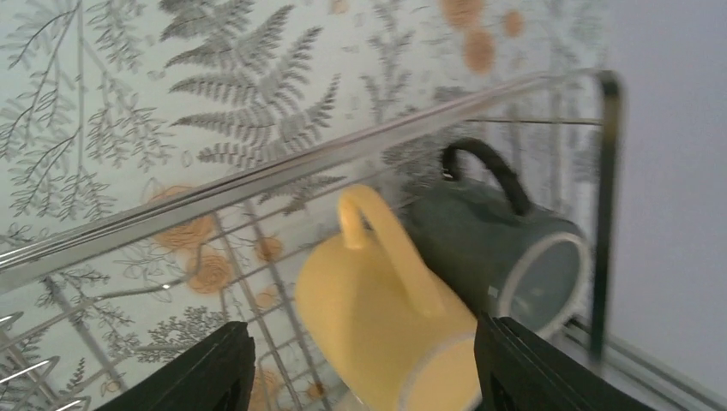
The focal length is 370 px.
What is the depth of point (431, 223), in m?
0.240
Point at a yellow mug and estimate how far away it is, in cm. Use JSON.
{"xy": [389, 323], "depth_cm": 16.9}
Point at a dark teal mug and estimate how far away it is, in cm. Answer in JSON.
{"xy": [506, 252], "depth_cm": 19.4}
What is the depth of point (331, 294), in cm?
20.1
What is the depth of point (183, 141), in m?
0.207
